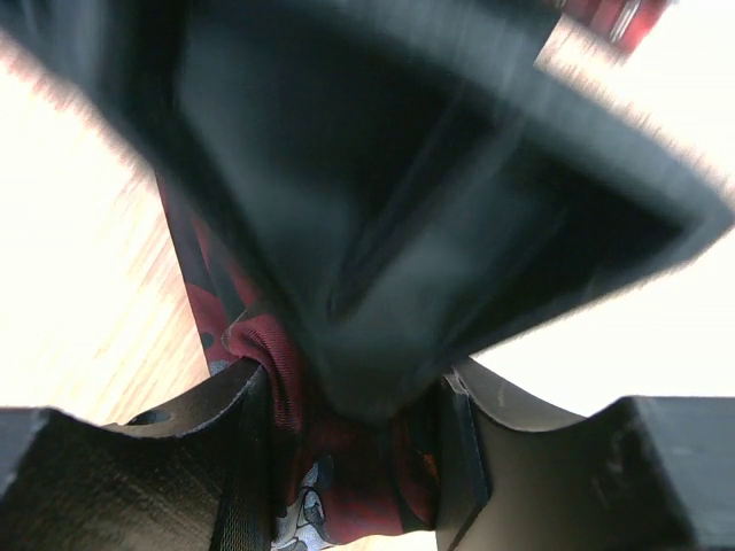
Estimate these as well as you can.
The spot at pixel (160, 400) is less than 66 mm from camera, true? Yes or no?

no

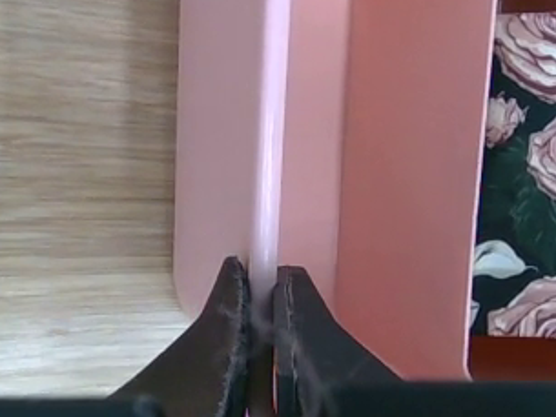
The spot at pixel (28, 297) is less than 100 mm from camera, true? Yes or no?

no

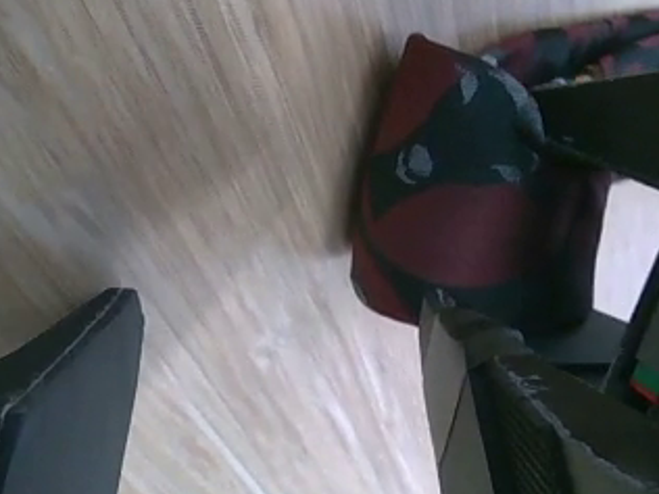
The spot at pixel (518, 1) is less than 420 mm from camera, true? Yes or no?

yes

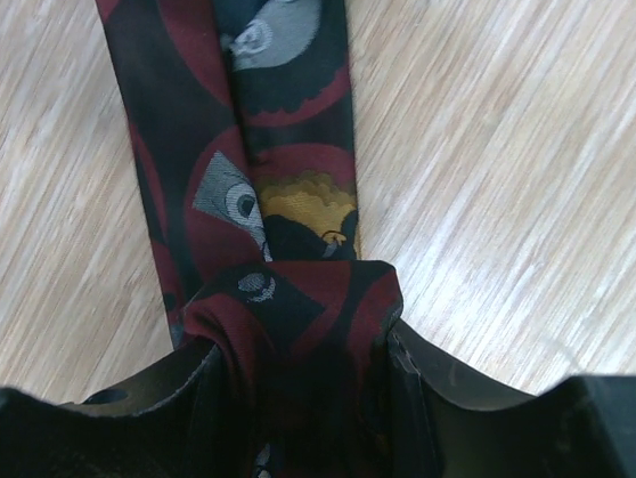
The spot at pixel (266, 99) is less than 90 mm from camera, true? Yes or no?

no

